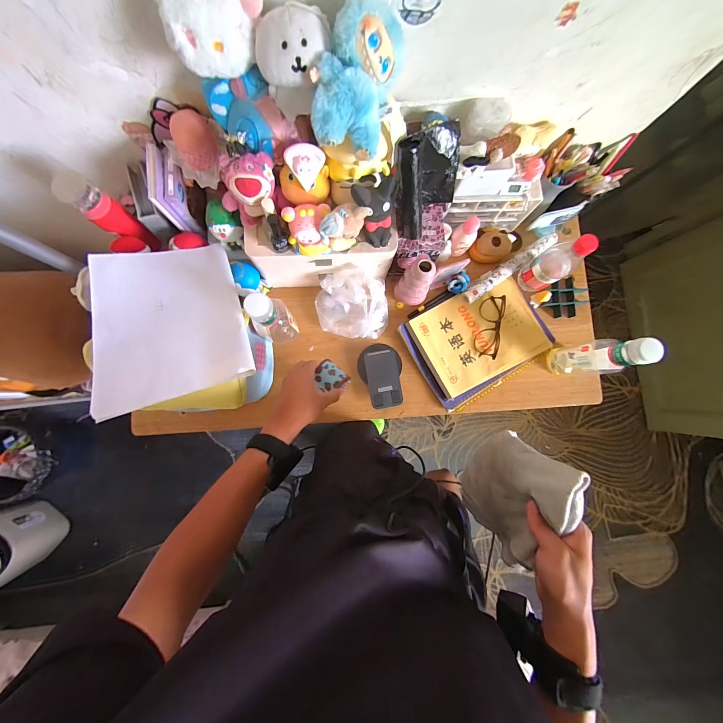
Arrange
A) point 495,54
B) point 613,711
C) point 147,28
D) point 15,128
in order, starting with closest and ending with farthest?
point 147,28 → point 495,54 → point 15,128 → point 613,711

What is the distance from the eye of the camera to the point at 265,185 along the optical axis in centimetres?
42.7

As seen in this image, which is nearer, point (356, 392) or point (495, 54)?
point (495, 54)

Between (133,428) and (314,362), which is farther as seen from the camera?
(133,428)

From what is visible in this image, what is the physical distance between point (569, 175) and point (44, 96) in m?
0.855

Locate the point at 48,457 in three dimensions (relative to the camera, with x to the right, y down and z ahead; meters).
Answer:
(-1.104, 0.338, 1.071)

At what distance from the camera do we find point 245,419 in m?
0.660

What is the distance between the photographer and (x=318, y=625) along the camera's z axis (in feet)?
0.640

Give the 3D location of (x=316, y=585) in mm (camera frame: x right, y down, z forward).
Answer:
(-32, 162, 220)

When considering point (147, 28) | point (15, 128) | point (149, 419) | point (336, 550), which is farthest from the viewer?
point (149, 419)

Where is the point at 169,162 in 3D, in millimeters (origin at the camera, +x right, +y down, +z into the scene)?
(-311, -322, 492)

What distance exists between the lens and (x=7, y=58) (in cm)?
37.1

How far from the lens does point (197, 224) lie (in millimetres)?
566

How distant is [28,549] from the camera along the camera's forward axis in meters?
1.148

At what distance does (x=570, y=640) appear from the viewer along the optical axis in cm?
28.7

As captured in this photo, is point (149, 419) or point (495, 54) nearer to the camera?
point (495, 54)

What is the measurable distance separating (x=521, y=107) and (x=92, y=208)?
0.711 metres

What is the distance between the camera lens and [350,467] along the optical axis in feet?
1.473

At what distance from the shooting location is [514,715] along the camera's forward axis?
0.204 m

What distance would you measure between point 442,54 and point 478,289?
374 millimetres

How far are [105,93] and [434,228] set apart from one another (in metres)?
0.524

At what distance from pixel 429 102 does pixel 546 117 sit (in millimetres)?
209

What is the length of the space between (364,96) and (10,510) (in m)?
1.740
